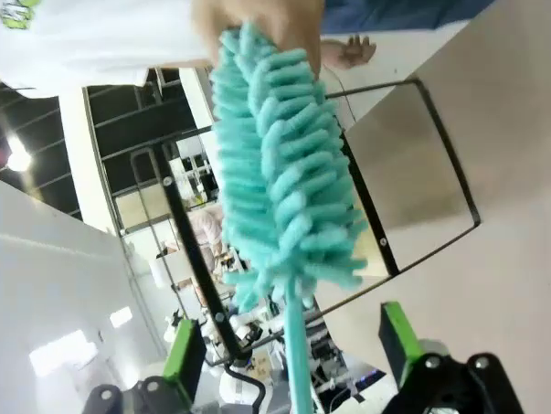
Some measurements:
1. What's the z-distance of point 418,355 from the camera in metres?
0.09 m
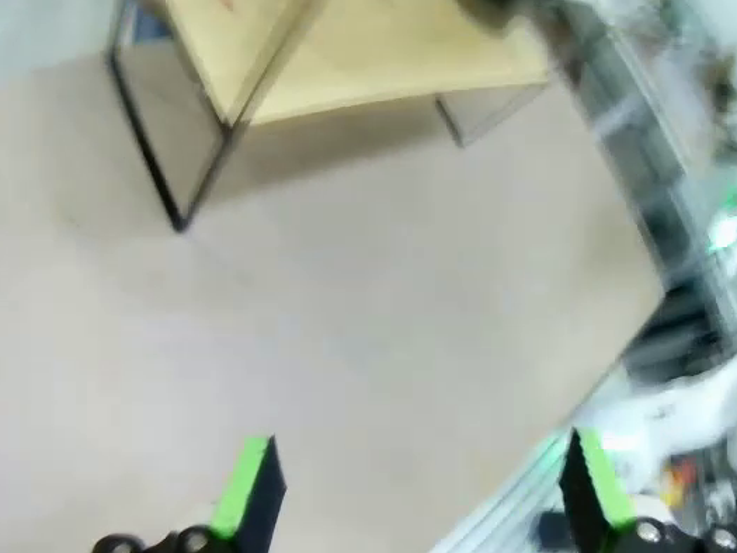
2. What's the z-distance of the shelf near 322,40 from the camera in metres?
0.38 m
